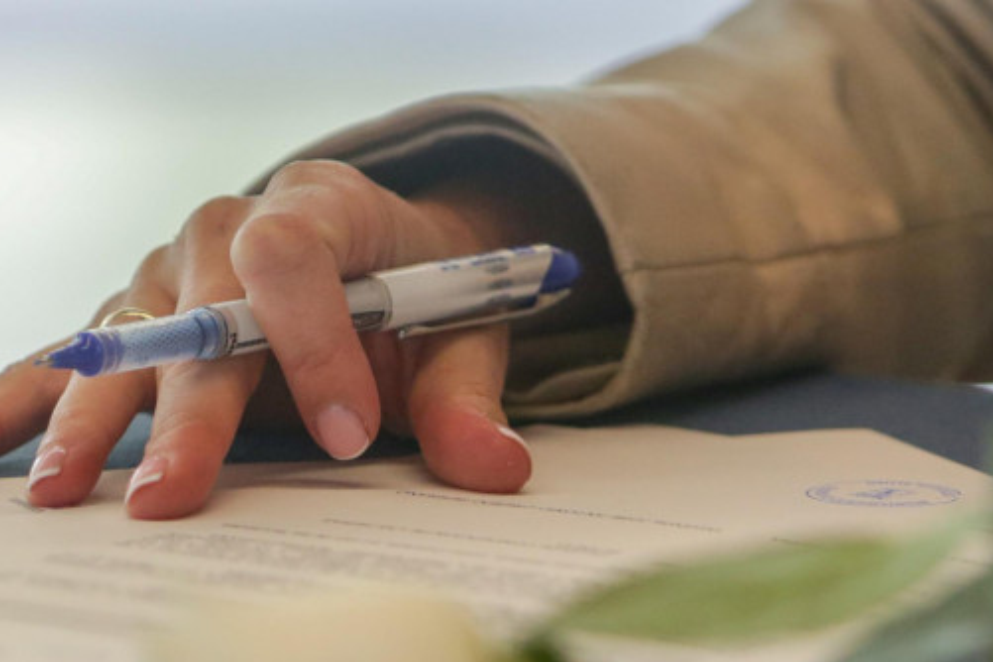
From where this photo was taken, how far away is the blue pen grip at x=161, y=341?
509 millimetres.
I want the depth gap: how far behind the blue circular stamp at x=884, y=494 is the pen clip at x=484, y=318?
83 millimetres.
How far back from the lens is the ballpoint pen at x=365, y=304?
549 millimetres.
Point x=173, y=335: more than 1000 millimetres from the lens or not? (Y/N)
N.
